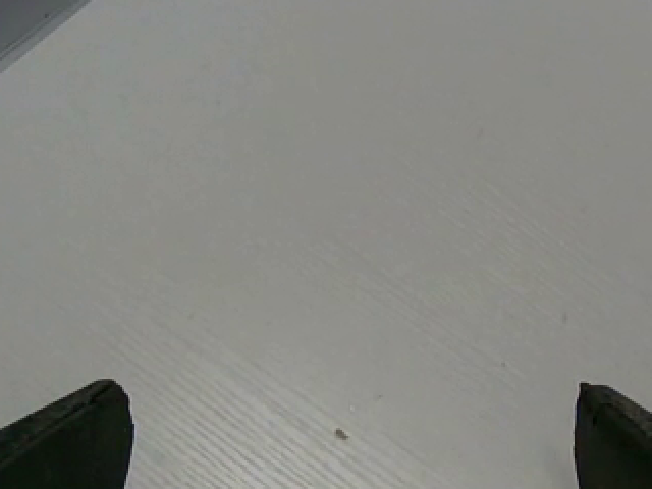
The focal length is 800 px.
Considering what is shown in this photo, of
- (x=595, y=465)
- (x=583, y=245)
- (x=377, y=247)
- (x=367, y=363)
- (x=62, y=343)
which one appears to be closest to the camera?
(x=595, y=465)

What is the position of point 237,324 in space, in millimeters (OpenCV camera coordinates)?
(-44, 41, 401)

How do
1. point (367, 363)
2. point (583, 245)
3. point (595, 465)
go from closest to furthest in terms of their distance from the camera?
point (595, 465)
point (367, 363)
point (583, 245)

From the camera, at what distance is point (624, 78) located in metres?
0.547

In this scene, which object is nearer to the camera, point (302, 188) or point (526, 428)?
point (526, 428)

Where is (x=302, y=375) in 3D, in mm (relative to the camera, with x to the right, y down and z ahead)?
(-11, 66, 397)

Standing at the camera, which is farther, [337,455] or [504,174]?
[504,174]

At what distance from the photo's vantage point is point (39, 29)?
1.533 ft

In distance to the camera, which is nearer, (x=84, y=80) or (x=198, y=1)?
(x=84, y=80)

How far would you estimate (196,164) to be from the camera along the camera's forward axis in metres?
0.437

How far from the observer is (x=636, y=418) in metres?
0.115

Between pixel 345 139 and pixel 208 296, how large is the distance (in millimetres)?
127

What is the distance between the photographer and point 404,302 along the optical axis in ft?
1.408

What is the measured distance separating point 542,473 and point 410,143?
0.203 meters

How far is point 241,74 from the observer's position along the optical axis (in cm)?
47.0

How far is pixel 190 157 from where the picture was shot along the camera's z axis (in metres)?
0.438

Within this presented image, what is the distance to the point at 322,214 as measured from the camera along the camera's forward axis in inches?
17.37

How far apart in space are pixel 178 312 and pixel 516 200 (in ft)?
0.695

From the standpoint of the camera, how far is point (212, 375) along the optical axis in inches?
15.22

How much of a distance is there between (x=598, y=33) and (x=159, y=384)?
15.22 inches

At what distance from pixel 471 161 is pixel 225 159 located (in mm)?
147

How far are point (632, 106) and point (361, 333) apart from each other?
0.868 ft

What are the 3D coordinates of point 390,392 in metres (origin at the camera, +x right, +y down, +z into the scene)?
(0.033, 0.076, 0.404)
